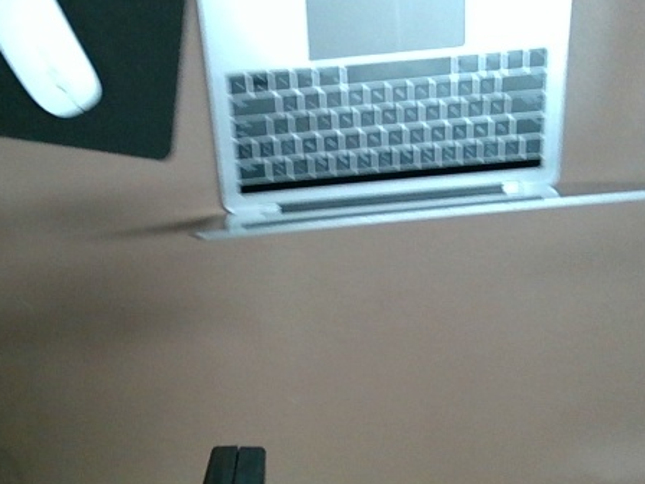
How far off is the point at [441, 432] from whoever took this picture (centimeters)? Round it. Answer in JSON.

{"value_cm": 59}

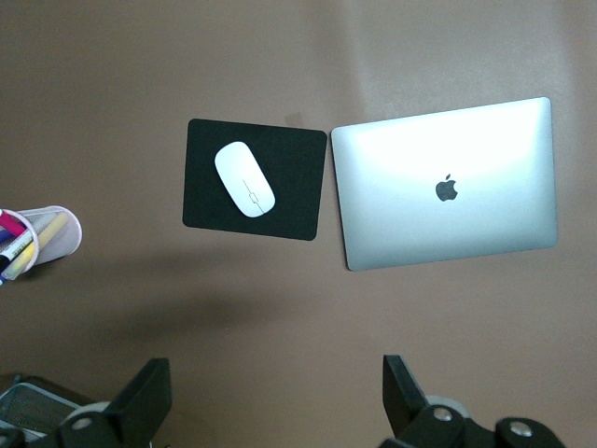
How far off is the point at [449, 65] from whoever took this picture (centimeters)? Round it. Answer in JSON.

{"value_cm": 50}

